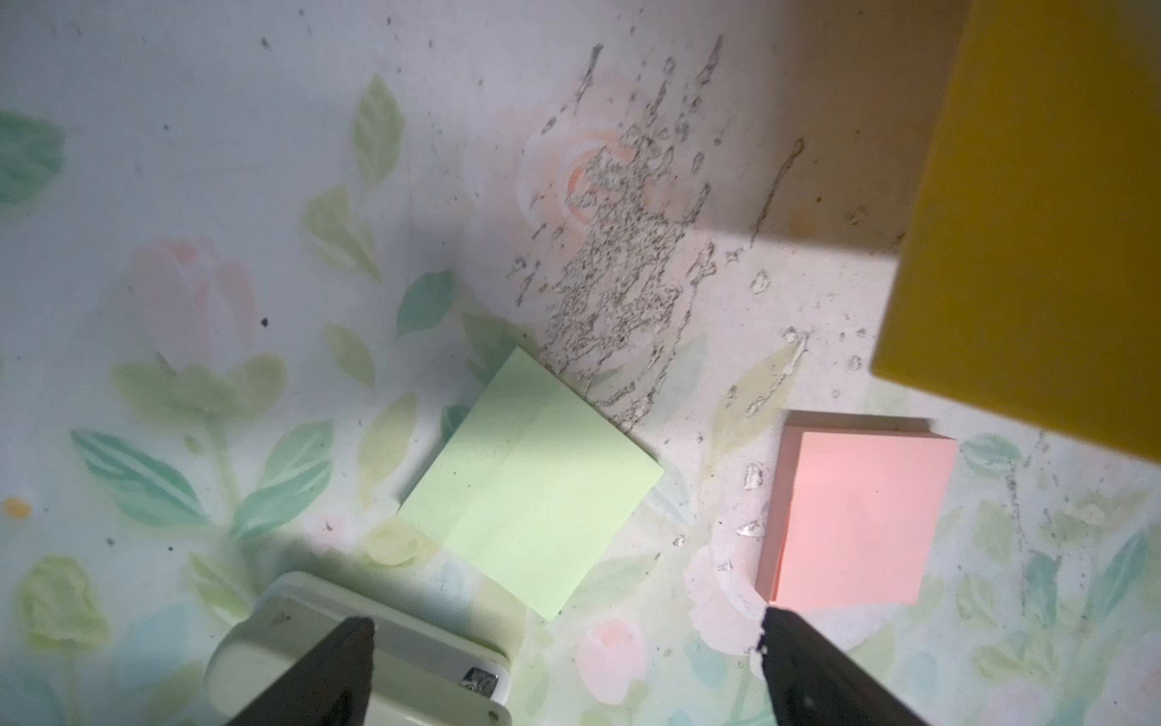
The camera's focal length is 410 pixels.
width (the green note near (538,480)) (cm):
7.6
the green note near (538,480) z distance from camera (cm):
16.1
